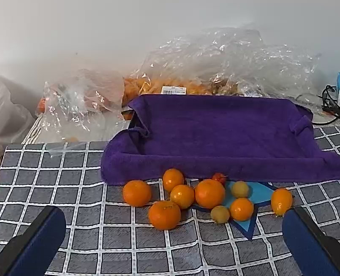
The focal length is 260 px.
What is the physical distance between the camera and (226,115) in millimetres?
535

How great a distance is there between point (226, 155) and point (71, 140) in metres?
0.282

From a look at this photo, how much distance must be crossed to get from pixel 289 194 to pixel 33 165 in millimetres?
418

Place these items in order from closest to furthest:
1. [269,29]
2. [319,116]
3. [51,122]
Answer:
1. [51,122]
2. [319,116]
3. [269,29]

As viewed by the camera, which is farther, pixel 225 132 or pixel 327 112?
pixel 327 112

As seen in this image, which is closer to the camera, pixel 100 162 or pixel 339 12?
pixel 100 162

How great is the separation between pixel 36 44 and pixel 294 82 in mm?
676

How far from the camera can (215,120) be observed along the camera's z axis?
1.707 ft

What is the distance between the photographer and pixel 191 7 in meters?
0.561

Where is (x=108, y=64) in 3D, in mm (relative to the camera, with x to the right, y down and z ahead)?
(-158, -189, 638)

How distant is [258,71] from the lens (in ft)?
1.911

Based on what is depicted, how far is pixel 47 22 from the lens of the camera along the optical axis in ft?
1.836

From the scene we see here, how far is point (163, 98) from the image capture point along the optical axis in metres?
0.544

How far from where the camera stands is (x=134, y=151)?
1.361 feet

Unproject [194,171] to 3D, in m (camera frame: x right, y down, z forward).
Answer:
(0.037, 0.050, 0.386)

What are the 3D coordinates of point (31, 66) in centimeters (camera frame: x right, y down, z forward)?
(-38.4, -19.5, 62.5)

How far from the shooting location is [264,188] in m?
0.374

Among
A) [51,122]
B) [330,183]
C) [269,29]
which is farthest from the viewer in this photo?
[269,29]

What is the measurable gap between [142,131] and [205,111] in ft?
0.520

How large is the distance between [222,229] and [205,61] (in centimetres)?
41.3

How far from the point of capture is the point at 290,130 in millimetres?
485

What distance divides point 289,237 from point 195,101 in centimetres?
45.7

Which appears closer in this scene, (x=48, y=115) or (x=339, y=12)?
(x=48, y=115)
